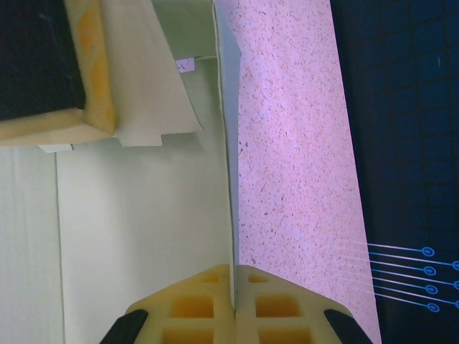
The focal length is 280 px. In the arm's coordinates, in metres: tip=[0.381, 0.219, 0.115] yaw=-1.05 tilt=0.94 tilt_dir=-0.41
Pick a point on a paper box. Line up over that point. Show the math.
Paper box: pixel (143, 236)
Going straight down, the gripper lands at: (112, 243)
Gap right in the image: about 0.013 m
Gap up in the image: about 0.003 m
Image right, in the arm's axes = (cos(yaw), sin(yaw)) = (cos(-1.05), sin(-1.05)) = (0.498, -0.867)
Image up, in the arm's axes = (-sin(yaw), cos(yaw)) = (0.867, 0.498)
Move = gap right * image right + gap up * image up = 0.013 * (0.498, -0.867) + 0.003 * (0.867, 0.498) = (0.009, -0.010) m
Goal = tip + move = (0.381, 0.219) + (0.009, -0.010) = (0.390, 0.209) m
Length of the move = sqrt(0.009^2 + (-0.010)^2) = 0.013 m
Already lined up (within 0.02 m)? 0.013 < 0.02, so yes
